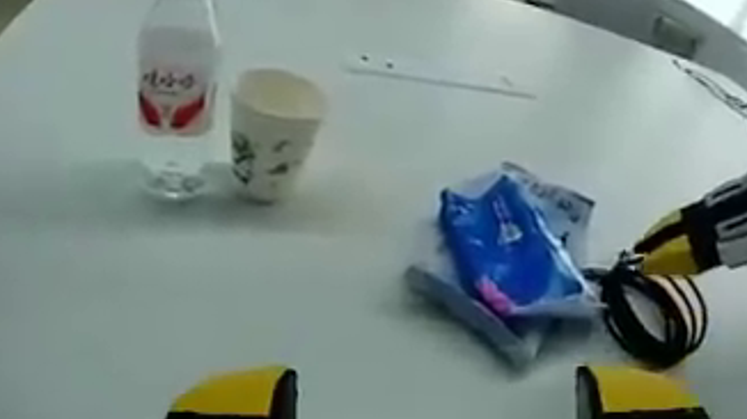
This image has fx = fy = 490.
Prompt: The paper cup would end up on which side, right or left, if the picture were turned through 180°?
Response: right

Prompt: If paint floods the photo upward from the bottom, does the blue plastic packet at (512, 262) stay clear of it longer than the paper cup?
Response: no

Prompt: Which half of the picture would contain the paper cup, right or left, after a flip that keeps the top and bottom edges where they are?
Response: right

